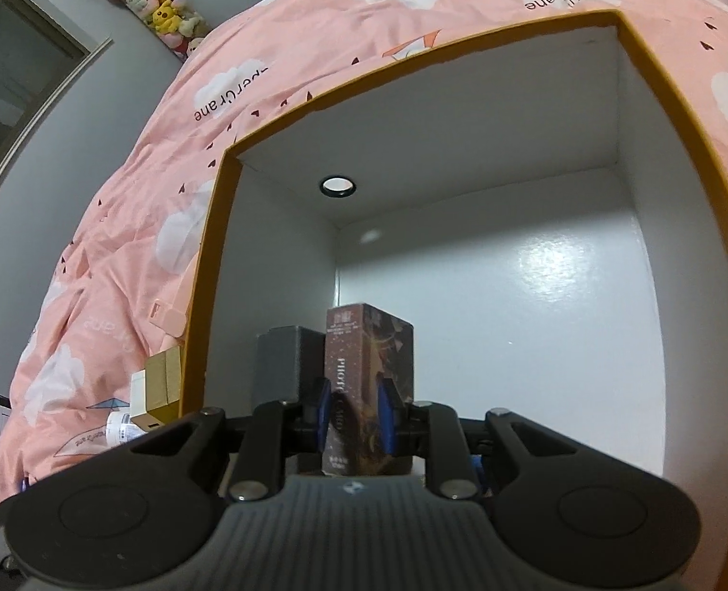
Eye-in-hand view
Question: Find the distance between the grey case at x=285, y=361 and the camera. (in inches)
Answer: Approximately 6.8in.

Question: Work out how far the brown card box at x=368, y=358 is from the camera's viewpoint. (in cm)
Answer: Approximately 15.1cm.

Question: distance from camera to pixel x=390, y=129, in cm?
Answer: Approximately 17.4cm.

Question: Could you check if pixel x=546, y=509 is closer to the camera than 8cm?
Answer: Yes.

